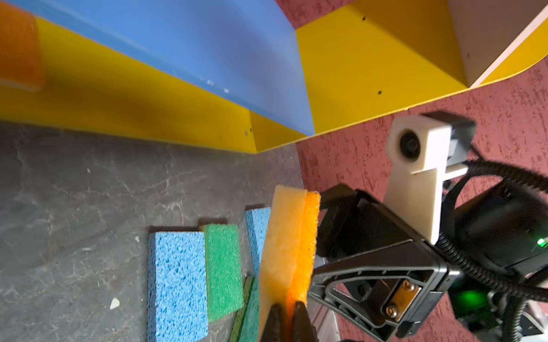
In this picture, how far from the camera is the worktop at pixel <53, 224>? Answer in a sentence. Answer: The depth is 0.214 m.
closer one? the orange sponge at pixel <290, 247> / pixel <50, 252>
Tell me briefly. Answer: the orange sponge at pixel <290, 247>
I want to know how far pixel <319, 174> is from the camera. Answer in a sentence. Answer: Pixel <319, 174> sits about 0.831 m away.
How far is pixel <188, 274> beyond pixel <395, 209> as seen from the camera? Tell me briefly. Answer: 0.114 m farther.
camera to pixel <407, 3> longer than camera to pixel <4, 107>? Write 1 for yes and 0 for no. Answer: 1
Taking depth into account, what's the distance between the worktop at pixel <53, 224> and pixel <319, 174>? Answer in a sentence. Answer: It comes to 0.705 m.
